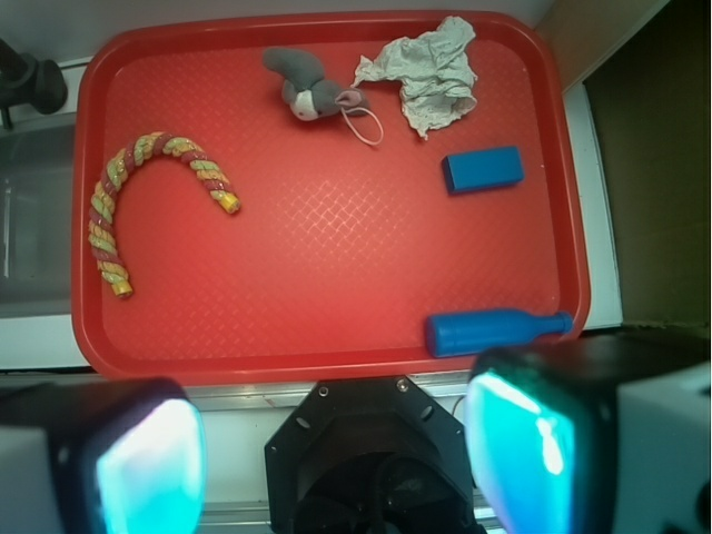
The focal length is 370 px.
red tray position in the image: (324,313)
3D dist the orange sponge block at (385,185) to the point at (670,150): orange sponge block not visible
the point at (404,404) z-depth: 27.4 cm
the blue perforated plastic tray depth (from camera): not in frame
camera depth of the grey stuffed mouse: 27.2 cm
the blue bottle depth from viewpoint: 26.5 cm
